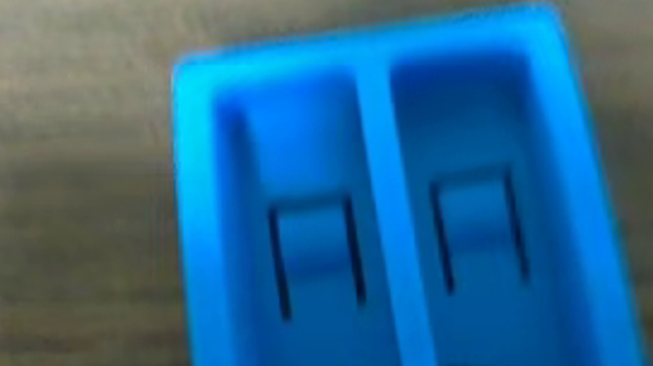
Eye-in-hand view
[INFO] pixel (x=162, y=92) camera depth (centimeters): 13
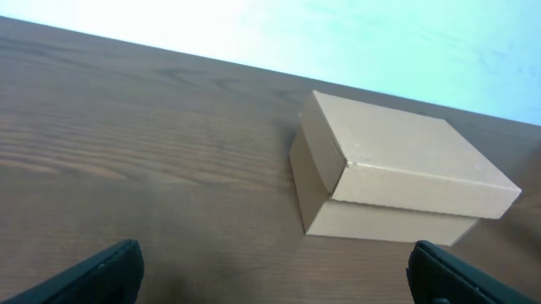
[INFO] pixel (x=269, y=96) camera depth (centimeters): 52
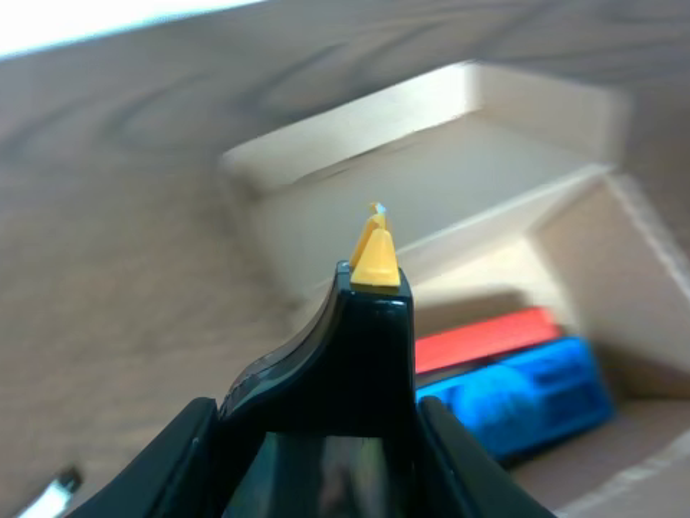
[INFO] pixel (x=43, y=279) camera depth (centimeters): 33
